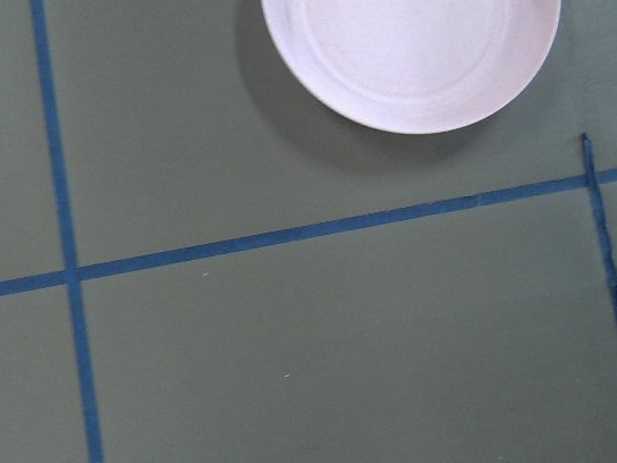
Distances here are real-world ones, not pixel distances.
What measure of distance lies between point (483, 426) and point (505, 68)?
0.274 metres

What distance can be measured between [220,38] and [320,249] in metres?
0.179

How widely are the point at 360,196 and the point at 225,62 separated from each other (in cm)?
14.6

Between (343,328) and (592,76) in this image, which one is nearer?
(343,328)

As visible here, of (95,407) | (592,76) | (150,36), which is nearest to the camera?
(95,407)

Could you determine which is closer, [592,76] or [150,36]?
[150,36]

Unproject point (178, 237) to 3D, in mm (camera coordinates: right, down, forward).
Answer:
(-97, 5, 391)

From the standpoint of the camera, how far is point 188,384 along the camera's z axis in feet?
1.250

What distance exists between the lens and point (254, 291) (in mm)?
393

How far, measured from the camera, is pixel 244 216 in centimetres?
39.8

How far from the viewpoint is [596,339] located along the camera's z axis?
41.4 cm

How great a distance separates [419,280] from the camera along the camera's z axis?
406 mm

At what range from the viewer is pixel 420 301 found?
0.404 m

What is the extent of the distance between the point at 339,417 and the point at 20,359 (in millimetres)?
234

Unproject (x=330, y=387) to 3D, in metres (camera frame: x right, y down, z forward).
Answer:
(0.016, 0.116, 0.391)

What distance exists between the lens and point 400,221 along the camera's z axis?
409 millimetres

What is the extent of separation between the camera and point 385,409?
1.291 feet

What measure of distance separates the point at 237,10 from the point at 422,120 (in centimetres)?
16.6

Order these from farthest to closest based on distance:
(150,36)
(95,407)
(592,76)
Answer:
1. (592,76)
2. (150,36)
3. (95,407)

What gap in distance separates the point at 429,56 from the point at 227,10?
0.160m

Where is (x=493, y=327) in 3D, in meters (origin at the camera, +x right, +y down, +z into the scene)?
(0.143, 0.074, 0.408)

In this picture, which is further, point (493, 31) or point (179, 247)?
point (493, 31)

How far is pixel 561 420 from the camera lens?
0.405m
